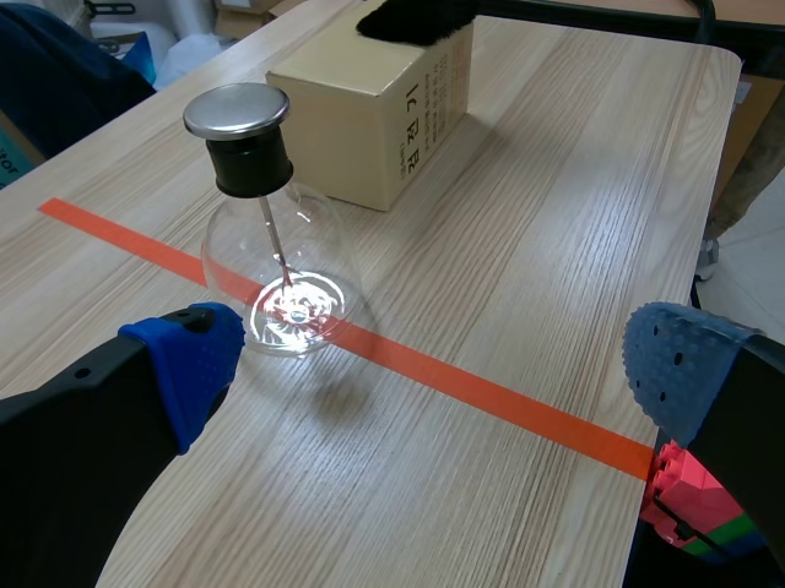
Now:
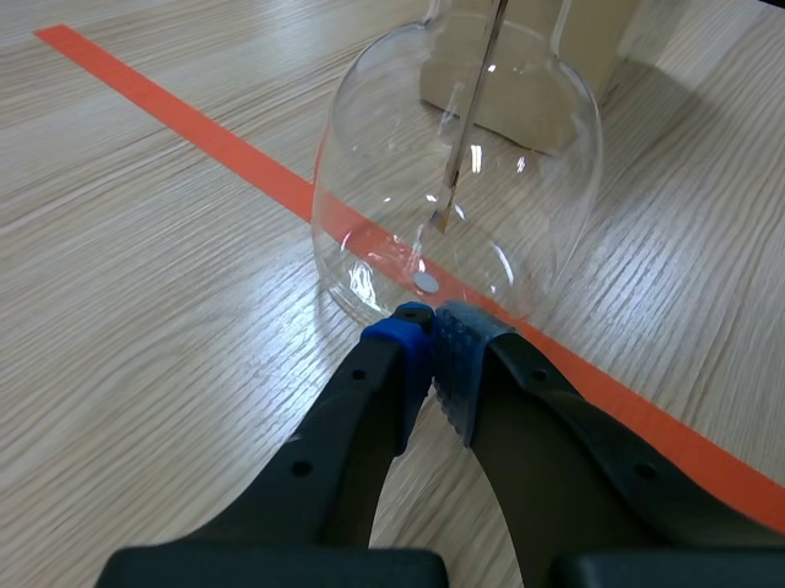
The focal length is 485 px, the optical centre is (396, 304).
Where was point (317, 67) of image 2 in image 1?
hidden
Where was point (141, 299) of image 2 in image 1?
hidden
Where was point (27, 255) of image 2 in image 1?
[70, 355]
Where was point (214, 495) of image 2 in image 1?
[190, 454]
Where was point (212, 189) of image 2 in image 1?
[167, 289]
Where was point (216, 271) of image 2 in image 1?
hidden
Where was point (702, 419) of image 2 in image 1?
[457, 358]
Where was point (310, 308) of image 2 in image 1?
hidden
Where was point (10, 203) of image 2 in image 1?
[53, 328]
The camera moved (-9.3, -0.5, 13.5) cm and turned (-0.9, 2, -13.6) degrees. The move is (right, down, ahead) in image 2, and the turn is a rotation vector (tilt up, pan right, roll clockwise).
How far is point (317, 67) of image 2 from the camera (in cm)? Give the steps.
Same point in image 1: hidden, so can't triangulate
Estimated depth ≈ 30.2 cm
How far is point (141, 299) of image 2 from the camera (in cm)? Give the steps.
Same point in image 1: hidden, so can't triangulate
Estimated depth ≈ 18.3 cm
